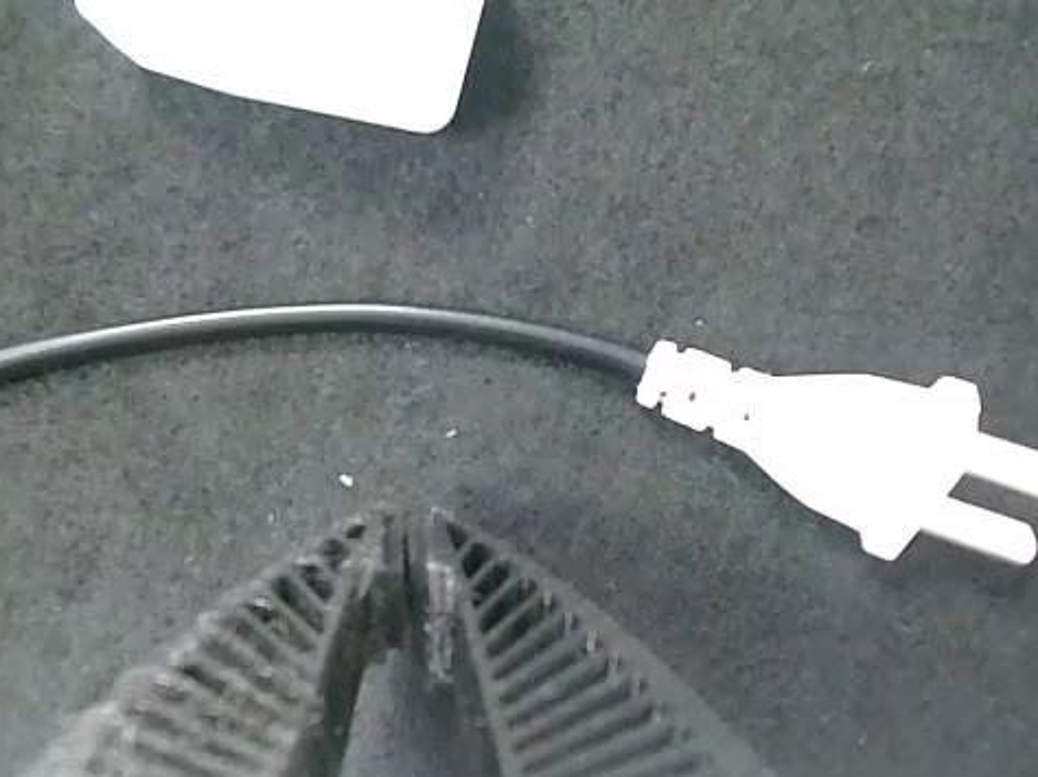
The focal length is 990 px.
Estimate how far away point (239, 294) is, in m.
0.14
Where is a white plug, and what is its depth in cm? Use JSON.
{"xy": [872, 451], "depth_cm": 12.8}
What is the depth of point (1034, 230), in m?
0.13
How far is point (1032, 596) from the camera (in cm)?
12.9
